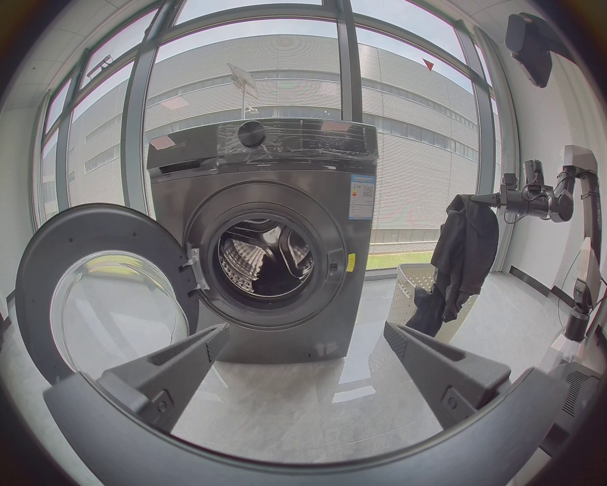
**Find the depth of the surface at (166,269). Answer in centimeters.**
About 30.5 cm.

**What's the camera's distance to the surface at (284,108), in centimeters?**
About 80.1 cm.

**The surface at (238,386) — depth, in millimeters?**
Looks like 479 mm.

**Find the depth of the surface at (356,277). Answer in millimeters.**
Estimated at 459 mm.

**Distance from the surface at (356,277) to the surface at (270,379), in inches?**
Estimated: 20.4 in.

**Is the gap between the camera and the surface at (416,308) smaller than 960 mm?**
yes

